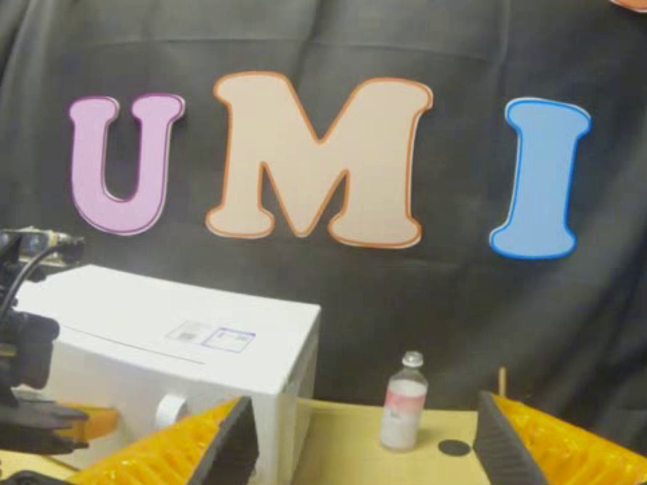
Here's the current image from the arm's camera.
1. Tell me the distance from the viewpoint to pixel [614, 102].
about 58.0 cm
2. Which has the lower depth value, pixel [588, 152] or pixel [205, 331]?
pixel [205, 331]
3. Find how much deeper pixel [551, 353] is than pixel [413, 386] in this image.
about 9.1 cm
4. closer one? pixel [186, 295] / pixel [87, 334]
pixel [87, 334]
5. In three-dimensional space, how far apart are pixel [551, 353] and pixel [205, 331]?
about 59.0 cm
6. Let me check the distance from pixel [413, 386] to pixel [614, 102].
about 63.4 cm
